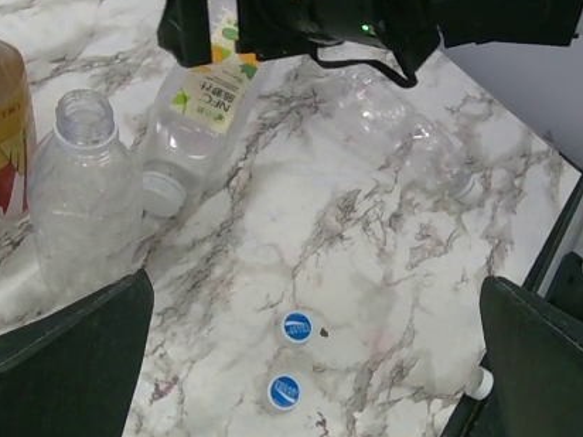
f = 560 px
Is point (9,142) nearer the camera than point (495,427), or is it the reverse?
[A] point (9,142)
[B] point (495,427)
A

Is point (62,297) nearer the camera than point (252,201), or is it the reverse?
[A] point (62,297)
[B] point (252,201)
A

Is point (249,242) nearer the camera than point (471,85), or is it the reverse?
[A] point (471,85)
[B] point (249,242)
B

